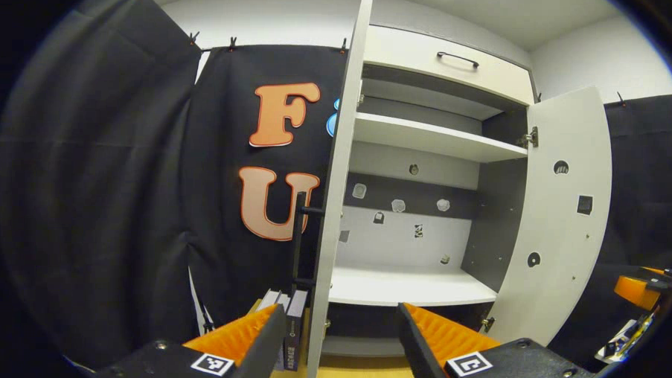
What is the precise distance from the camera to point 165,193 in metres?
0.479

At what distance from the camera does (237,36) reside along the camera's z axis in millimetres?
573

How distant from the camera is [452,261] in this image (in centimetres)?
48.1

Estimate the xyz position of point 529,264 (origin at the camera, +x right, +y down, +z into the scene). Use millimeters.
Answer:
(287, 127, 250)

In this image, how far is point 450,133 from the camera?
0.300 metres

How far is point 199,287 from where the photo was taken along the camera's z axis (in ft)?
1.800

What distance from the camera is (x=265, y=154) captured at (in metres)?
0.564

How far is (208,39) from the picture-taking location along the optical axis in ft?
1.870

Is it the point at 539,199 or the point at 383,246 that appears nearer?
the point at 539,199

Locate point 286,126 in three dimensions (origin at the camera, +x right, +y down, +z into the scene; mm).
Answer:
(-125, -178, 565)

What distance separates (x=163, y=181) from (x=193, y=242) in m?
0.198

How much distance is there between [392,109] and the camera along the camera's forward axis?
1.484 ft

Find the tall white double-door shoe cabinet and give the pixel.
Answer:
(434, 144)

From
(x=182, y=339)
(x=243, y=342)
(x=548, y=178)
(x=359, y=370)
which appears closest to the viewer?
(x=243, y=342)

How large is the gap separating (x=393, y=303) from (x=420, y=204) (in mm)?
252

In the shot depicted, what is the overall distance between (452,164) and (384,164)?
0.157 metres

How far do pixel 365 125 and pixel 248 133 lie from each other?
0.358m

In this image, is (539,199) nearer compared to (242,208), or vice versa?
(539,199)
